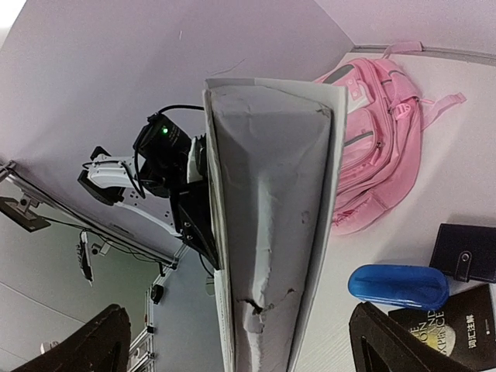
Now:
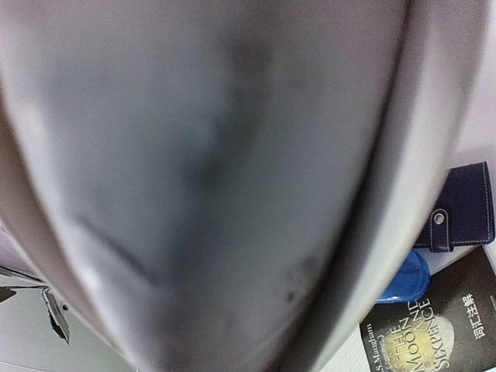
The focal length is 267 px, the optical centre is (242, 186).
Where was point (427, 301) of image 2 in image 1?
[442, 313]
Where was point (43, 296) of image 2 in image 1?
[82, 236]
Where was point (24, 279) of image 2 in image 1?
[68, 215]
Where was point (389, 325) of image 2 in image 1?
[410, 326]
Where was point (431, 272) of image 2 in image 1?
[450, 293]
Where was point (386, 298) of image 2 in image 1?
[413, 304]
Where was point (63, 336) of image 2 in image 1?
[90, 278]
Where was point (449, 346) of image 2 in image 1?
[450, 349]
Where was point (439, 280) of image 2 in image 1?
[453, 301]
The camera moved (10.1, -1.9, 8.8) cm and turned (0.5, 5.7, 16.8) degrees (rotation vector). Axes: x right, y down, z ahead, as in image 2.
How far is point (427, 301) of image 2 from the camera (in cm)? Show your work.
Match in image 1: (442, 313)
Lens distortion: too large to triangulate
Depth ≈ 19.7 cm
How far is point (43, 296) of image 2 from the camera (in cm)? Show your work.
Match in image 1: (82, 236)
Lens distortion: too large to triangulate
Depth ≈ 65.9 cm
